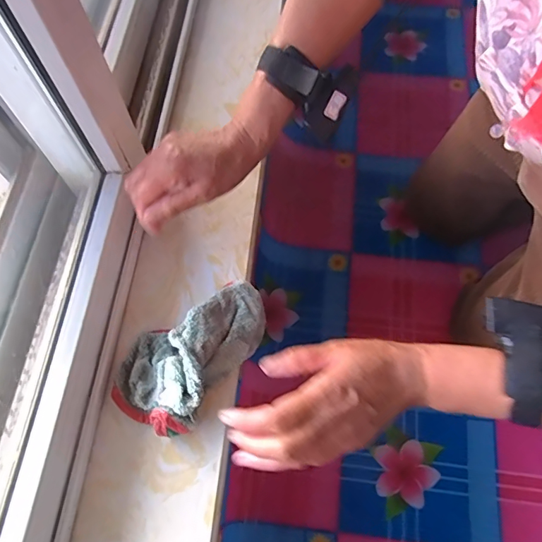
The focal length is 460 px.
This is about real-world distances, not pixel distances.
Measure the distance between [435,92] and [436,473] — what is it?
780 mm

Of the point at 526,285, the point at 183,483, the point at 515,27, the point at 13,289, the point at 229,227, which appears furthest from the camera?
the point at 526,285

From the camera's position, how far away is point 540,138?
218 millimetres

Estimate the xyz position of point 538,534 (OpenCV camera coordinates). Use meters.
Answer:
(0.399, 0.394, 0.680)

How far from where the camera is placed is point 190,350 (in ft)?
1.38

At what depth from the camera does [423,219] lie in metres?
0.89

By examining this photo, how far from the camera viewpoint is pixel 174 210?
436 mm

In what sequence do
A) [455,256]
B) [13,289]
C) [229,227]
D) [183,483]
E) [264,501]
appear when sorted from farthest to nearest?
1. [455,256]
2. [264,501]
3. [229,227]
4. [13,289]
5. [183,483]

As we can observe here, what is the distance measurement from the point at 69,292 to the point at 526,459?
2.364 feet

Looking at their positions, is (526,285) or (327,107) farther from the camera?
(526,285)

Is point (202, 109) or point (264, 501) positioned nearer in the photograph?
point (202, 109)

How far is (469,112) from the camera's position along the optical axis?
66.4 centimetres

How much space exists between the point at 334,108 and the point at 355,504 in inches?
22.99

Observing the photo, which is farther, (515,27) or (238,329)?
(238,329)

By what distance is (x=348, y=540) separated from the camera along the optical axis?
68.3 centimetres

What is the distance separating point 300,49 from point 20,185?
1.040ft

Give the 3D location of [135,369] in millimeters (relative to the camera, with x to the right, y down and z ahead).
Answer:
(-133, 97, 447)

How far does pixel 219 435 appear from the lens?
1.423 feet

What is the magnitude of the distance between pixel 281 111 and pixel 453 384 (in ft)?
0.92

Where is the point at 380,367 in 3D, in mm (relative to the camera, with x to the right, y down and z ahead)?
(86, 76, 359)

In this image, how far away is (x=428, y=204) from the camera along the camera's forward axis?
32.62 inches

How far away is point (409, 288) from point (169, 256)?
0.49m

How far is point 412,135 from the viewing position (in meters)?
1.01
